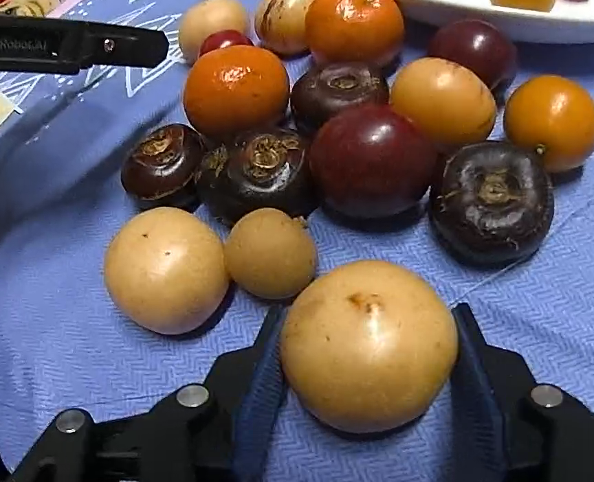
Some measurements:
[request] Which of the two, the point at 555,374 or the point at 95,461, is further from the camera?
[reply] point at 555,374
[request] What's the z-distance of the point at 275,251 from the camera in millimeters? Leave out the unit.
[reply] 124
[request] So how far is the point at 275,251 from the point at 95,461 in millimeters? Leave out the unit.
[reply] 77
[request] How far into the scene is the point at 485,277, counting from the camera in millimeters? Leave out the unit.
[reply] 127
